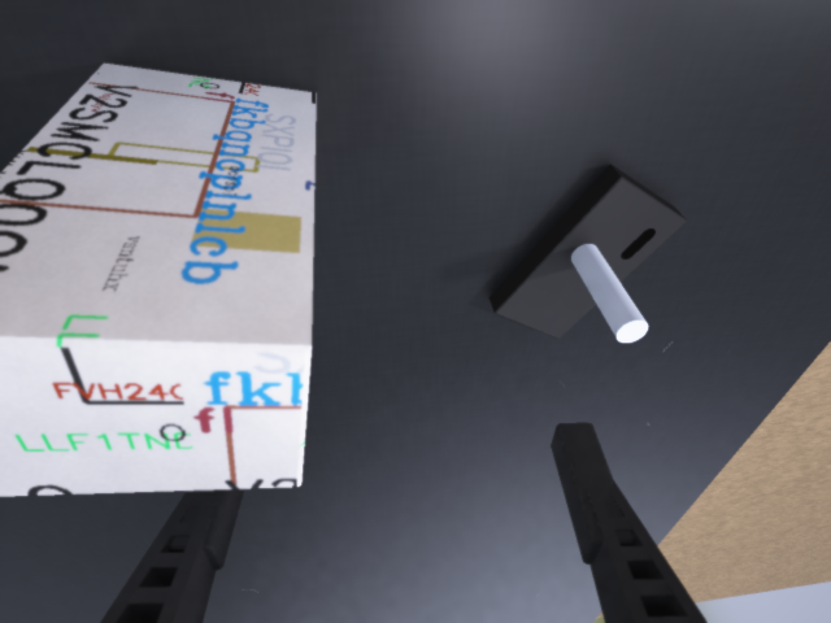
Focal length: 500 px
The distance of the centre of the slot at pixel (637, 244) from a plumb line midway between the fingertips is 9.7 cm.
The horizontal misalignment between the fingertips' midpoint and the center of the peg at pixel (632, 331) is 7.7 cm.
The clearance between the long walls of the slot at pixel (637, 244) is 0.5 cm.
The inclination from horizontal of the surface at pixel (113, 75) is 90°.
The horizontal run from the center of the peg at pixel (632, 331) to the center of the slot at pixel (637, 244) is 2.1 cm.
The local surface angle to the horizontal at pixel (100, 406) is 0°.
